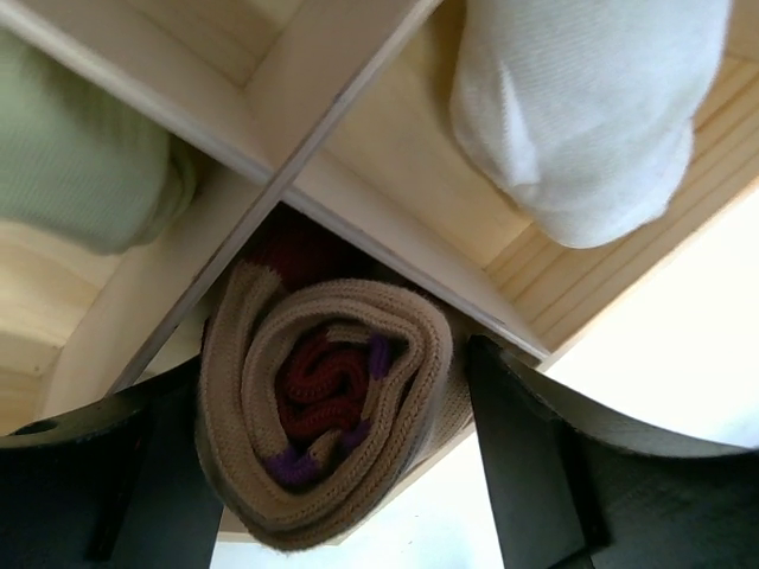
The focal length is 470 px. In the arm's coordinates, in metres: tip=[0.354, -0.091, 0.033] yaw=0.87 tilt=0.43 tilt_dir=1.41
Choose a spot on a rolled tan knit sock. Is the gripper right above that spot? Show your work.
Rolled tan knit sock: pixel (326, 433)
Where the gripper would land: (339, 300)
Error right in the picture ≈ -0.021 m
Error up in the picture ≈ 0.017 m (measured in the arm's xy plane; from this camera angle, the point appears below the landing spot)
Picture right, in the arm's axes = (cos(yaw), sin(yaw)) = (cos(0.87), sin(0.87)) = (0.645, 0.764)
Picture up, in the arm's axes = (-sin(yaw), cos(yaw)) = (-0.764, 0.645)
Move = error right * picture right + error up * picture up = -0.021 * (0.645, 0.764) + 0.017 * (-0.764, 0.645) = (-0.027, -0.005) m
Goal = tip + move = (0.354, -0.091) + (-0.027, -0.005) = (0.327, -0.096) m
Distance to move = sqrt((-0.027)^2 + (-0.005)^2) = 0.027 m
Lined up (within 0.02 m)? 0.027 >= 0.02, so no
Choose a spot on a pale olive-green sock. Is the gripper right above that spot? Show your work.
Pale olive-green sock: pixel (71, 154)
Where the gripper would land: (339, 300)
Error right in the picture ≈ -0.055 m
Error up in the picture ≈ 0.076 m
Picture right, in the arm's axes = (cos(yaw), sin(yaw)) = (cos(0.87), sin(0.87)) = (0.645, 0.764)
Picture up, in the arm's axes = (-sin(yaw), cos(yaw)) = (-0.764, 0.645)
Move = error right * picture right + error up * picture up = -0.055 * (0.645, 0.764) + 0.076 * (-0.764, 0.645) = (-0.094, 0.007) m
Goal = tip + move = (0.354, -0.091) + (-0.094, 0.007) = (0.260, -0.084) m
Distance to move = sqrt((-0.094)^2 + 0.007^2) = 0.094 m
Lined up (within 0.02 m)? 0.094 >= 0.02, so no
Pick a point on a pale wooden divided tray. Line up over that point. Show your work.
Pale wooden divided tray: pixel (320, 71)
Where the gripper would land: (339, 300)
Error right in the picture ≈ -0.010 m
Error up in the picture ≈ 0.085 m
Picture right, in the arm's axes = (cos(yaw), sin(yaw)) = (cos(0.87), sin(0.87)) = (0.645, 0.764)
Picture up, in the arm's axes = (-sin(yaw), cos(yaw)) = (-0.764, 0.645)
Move = error right * picture right + error up * picture up = -0.010 * (0.645, 0.764) + 0.085 * (-0.764, 0.645) = (-0.071, 0.047) m
Goal = tip + move = (0.354, -0.091) + (-0.071, 0.047) = (0.283, -0.044) m
Distance to move = sqrt((-0.071)^2 + 0.047^2) = 0.085 m
Lined up to begin with (within 0.02 m)? 0.085 >= 0.02, so no
